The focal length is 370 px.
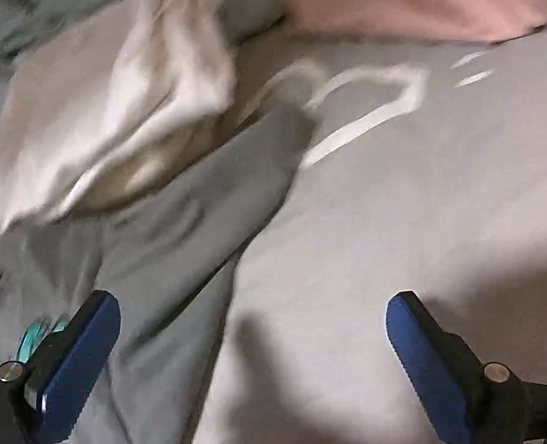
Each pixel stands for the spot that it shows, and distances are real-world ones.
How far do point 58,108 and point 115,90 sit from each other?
0.09m

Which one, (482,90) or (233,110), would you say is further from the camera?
(233,110)

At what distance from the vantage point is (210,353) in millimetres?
168

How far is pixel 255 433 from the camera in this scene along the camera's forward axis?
0.447ft

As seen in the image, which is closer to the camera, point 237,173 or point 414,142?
point 414,142

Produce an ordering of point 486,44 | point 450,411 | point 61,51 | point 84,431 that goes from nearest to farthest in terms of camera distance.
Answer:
point 450,411 < point 84,431 < point 486,44 < point 61,51

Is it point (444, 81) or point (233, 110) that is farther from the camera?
point (233, 110)

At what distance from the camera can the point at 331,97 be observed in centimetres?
23.6

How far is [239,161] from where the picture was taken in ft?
0.69

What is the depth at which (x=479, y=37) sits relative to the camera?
193mm

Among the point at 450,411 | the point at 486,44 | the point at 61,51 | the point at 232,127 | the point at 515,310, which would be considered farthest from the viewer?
the point at 61,51

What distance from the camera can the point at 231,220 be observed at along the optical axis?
0.20m

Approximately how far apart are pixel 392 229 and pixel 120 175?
0.17m

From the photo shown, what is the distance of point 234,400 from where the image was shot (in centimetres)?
14.9

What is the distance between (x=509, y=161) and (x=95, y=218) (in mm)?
261

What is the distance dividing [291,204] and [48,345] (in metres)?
0.14

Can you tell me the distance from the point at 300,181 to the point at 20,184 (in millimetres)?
213

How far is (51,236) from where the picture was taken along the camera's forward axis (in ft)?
0.78

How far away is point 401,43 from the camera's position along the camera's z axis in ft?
0.77

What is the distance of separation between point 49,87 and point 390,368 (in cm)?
34.3

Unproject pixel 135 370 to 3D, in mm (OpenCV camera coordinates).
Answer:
(-70, 79, 173)

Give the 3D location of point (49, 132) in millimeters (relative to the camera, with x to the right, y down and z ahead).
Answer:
(-168, -65, 238)

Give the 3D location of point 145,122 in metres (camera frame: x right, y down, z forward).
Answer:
(-0.072, -0.056, 0.196)
